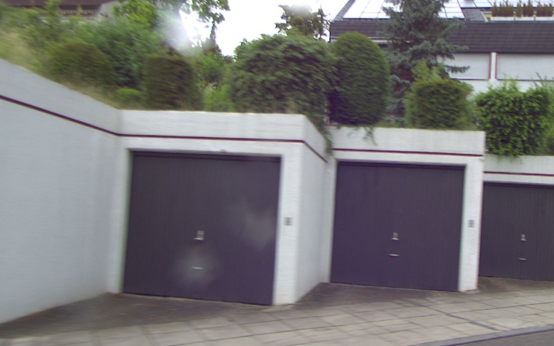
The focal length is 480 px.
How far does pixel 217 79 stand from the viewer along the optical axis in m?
9.42

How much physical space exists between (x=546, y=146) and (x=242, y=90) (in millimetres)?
7934

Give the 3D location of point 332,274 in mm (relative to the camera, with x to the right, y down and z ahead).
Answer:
(1066, 1869, 9107)

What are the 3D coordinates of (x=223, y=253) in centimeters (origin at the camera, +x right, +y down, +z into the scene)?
(-79, 117, 735)

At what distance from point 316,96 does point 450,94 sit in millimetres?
2513

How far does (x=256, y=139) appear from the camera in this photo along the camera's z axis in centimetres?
724

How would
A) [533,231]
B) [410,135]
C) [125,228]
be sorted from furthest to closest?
1. [533,231]
2. [410,135]
3. [125,228]

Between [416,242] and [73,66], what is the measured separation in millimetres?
7670

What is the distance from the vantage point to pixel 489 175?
1074 cm

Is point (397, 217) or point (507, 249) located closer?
point (397, 217)

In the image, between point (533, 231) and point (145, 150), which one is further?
point (533, 231)

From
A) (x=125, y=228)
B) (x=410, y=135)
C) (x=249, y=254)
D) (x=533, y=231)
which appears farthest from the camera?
(x=533, y=231)

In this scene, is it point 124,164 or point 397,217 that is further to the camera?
point 397,217

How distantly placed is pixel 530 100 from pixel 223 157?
7320 millimetres

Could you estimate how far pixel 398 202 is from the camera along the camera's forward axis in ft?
29.1

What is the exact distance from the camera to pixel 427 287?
331 inches

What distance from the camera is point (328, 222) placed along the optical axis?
915 centimetres

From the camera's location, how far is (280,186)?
23.2 feet

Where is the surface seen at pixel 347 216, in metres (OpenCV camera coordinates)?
(1.34, 0.79, 9.12)

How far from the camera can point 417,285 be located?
8.61m

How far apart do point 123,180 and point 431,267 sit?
5.48 meters

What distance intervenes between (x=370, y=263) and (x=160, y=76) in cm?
486

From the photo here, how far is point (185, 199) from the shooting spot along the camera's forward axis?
7588 millimetres
